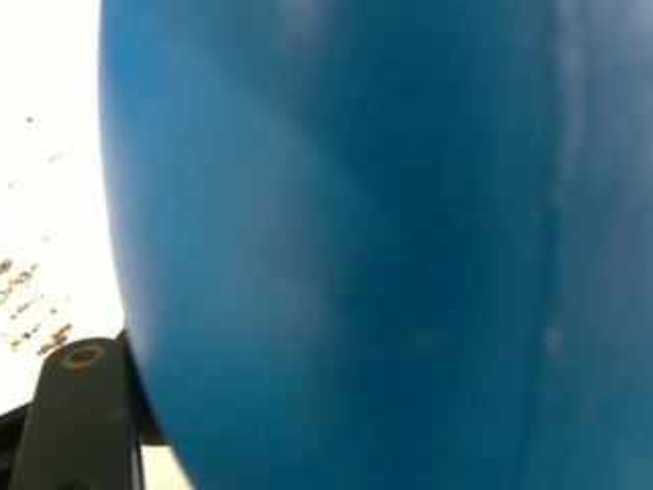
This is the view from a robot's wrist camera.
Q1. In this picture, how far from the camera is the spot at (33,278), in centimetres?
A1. Roughly 18.6 cm.

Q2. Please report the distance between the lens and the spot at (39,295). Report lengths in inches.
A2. Roughly 7.2 in.

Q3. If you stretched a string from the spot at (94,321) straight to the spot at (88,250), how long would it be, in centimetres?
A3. Roughly 3.4 cm.

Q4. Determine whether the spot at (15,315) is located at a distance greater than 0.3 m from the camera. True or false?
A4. False.

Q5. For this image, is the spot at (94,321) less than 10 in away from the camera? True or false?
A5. True.

